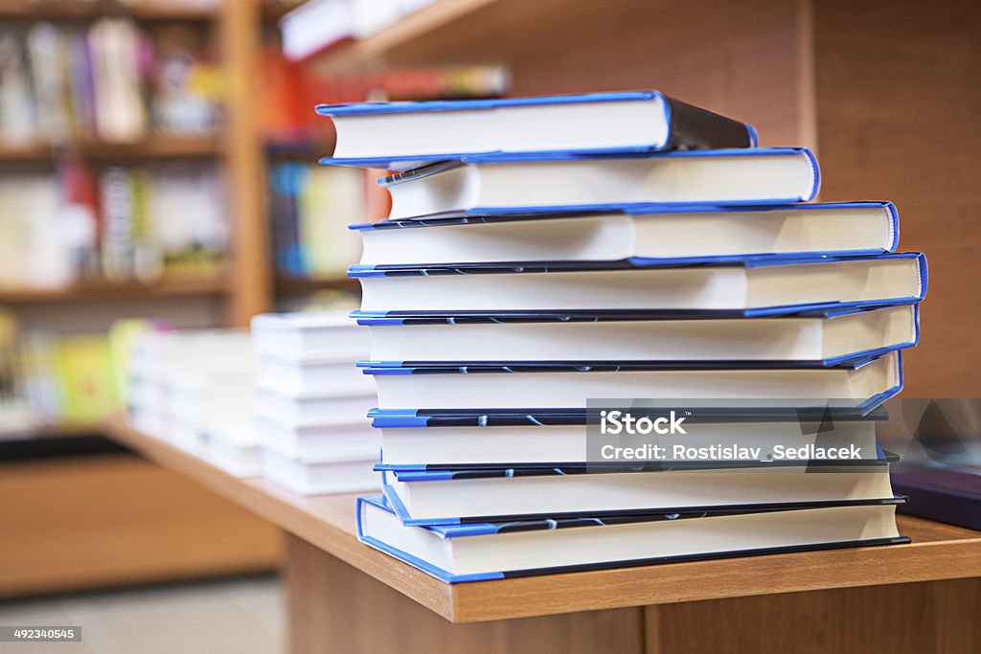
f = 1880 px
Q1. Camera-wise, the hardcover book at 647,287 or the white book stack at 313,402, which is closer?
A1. That would be the hardcover book.

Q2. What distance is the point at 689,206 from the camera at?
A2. Its depth is about 35.0 inches.

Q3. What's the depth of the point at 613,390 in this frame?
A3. Estimated at 35.9 inches.

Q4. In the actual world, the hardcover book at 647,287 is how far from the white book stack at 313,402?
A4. Roughly 14.3 inches in a straight line.

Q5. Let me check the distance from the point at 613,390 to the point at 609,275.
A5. Roughly 2.2 inches in a straight line.

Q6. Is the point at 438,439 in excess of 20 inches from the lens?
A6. Yes.

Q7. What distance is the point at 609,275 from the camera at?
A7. 35.7 inches or so.

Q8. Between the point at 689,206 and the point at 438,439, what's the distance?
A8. Just about 6.5 inches.

